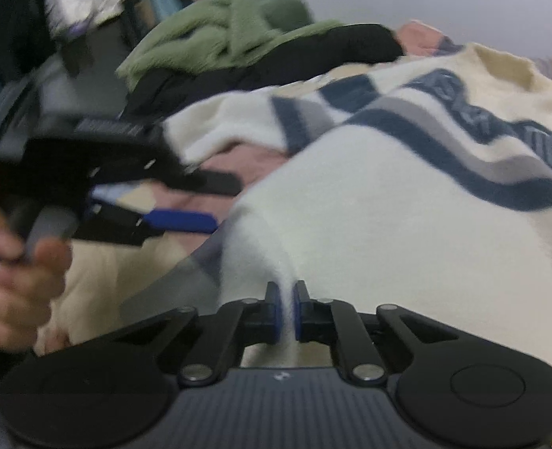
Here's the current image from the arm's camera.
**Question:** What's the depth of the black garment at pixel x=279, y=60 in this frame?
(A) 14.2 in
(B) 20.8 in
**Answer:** B

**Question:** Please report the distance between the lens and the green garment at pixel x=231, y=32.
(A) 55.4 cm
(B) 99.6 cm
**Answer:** A

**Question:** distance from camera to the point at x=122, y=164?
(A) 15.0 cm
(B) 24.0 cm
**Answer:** A

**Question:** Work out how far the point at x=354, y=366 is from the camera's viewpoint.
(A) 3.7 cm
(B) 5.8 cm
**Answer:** B

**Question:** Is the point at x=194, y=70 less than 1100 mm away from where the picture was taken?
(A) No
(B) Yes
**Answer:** B

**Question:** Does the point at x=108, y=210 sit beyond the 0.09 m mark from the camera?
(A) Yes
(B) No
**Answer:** A

